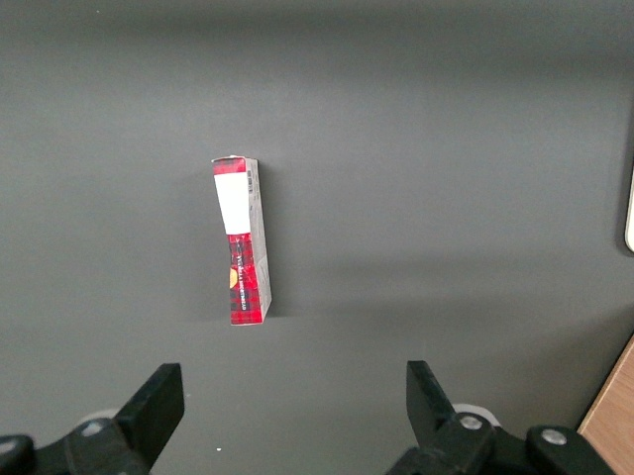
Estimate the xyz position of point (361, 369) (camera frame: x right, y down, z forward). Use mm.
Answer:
(62, 191, 578)

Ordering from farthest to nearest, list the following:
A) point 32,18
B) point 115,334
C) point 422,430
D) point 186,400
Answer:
1. point 186,400
2. point 115,334
3. point 32,18
4. point 422,430

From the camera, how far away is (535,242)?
53.5 centimetres

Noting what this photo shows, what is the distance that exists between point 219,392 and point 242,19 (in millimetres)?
521

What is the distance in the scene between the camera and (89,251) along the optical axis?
0.536 metres

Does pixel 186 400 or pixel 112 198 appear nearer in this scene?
pixel 112 198

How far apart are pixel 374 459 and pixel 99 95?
0.671 metres

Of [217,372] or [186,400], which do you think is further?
[186,400]

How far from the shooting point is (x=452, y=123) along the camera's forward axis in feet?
1.636

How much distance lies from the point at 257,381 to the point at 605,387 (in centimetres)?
52.1

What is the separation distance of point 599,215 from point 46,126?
754 mm

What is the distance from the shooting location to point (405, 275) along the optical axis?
21.46 inches

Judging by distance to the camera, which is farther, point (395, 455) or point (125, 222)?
point (395, 455)

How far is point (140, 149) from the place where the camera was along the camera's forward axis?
506 mm

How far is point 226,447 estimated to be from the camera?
609 mm

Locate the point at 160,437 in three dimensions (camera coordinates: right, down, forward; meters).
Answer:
(-0.051, 0.062, 0.122)

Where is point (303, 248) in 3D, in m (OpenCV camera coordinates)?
(-0.022, 0.009, 0.536)

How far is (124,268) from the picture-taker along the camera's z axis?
1.777 ft

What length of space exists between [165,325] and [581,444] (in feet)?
1.828

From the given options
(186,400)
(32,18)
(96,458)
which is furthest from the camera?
(186,400)

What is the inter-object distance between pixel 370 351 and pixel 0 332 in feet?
1.630

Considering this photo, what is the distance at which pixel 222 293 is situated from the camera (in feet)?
1.850

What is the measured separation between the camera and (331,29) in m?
0.475
